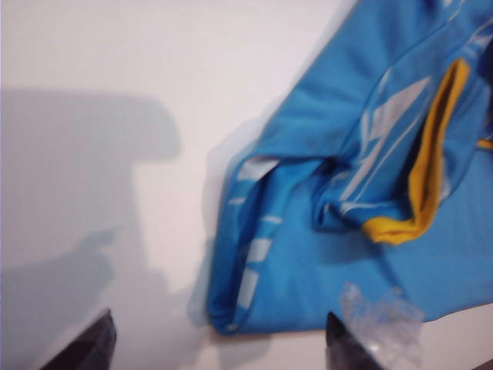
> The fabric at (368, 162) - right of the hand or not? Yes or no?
yes
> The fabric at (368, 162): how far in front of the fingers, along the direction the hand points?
12.0 cm
